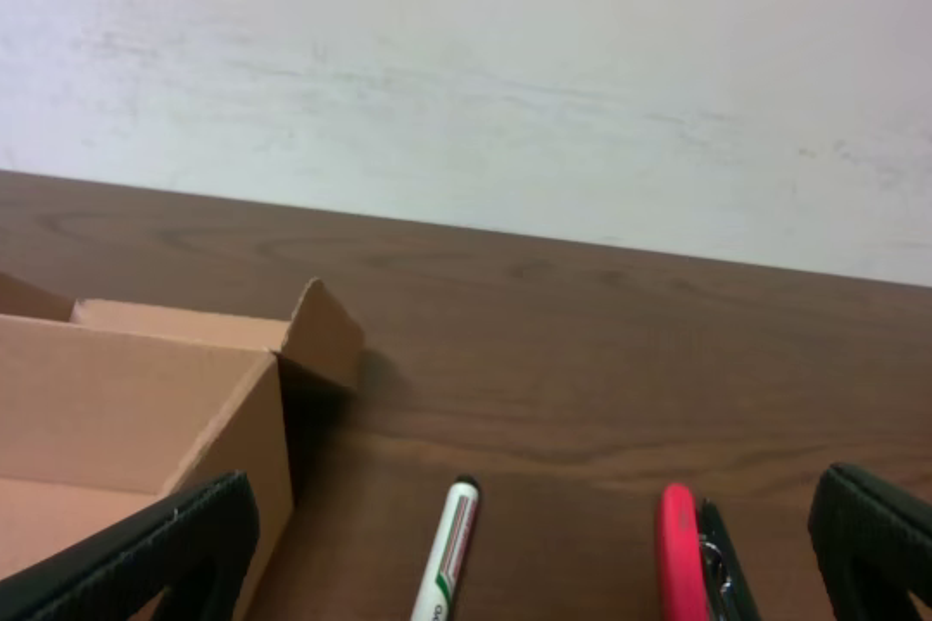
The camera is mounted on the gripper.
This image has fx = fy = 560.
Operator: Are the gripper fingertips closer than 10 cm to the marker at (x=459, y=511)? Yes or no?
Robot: No.
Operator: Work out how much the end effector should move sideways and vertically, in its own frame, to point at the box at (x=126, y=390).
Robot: Left by 17.8 cm; down by 6.7 cm.
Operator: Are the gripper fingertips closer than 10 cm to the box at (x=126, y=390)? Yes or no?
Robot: No.
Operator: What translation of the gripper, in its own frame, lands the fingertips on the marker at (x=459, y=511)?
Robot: Left by 3.0 cm; down by 14.1 cm; forward by 14.4 cm.
